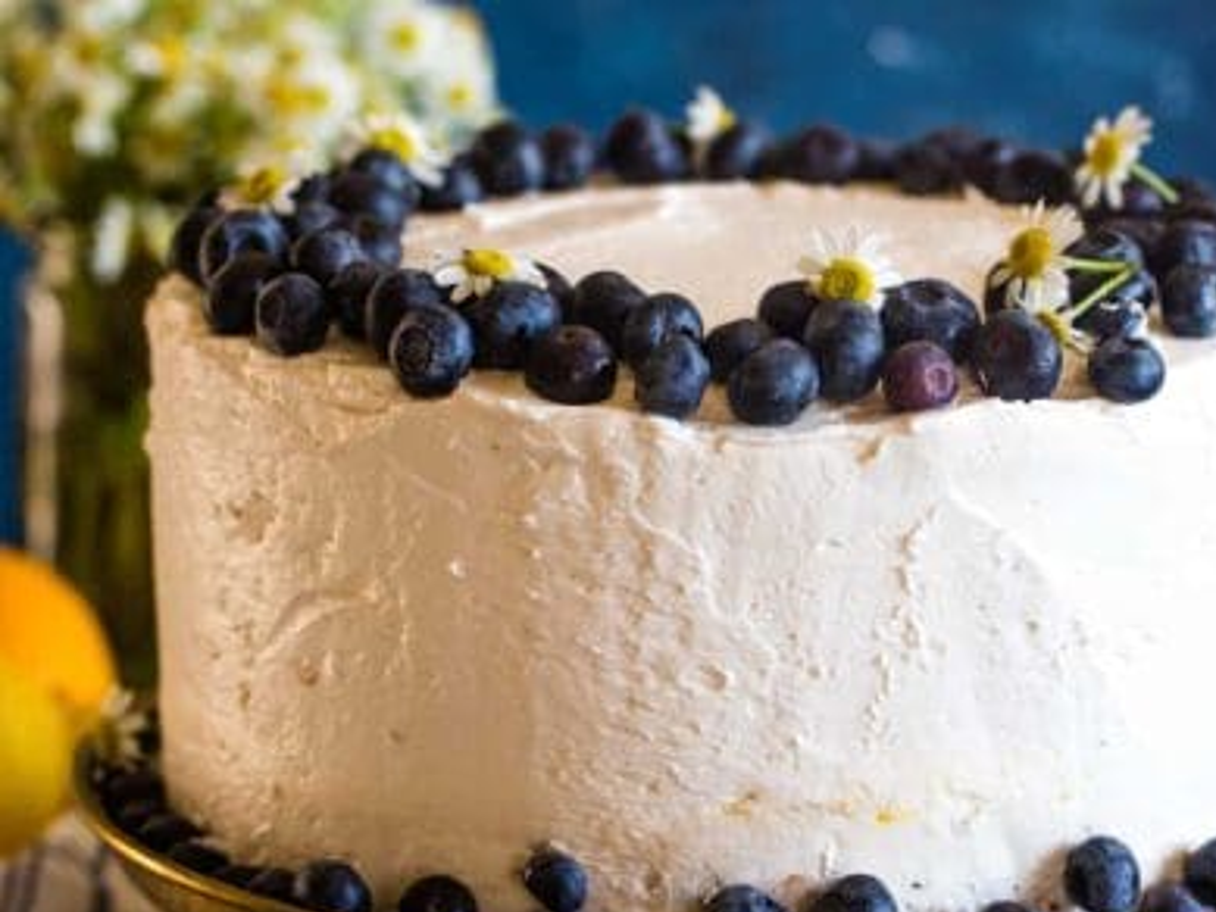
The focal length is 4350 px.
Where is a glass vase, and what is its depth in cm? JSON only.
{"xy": [92, 438], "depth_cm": 92.6}
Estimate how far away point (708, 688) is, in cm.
63.6
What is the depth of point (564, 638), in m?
0.64
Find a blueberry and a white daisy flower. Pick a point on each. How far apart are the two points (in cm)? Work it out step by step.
Blueberry: at (511, 323), depth ≈ 63.9 cm
White daisy flower: at (482, 273), depth ≈ 64.5 cm
Gap in the image plane ≈ 0.9 cm
Depth gap = 64.5 - 63.9 = 0.6 cm
Straight-line distance = sqrt(gap in the image plane^2 + depth gap^2) = sqrt(0.9^2 + 0.6^2) = 1.1 cm
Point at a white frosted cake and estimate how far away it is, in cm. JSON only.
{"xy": [729, 594], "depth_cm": 63.3}
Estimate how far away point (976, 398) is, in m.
0.64
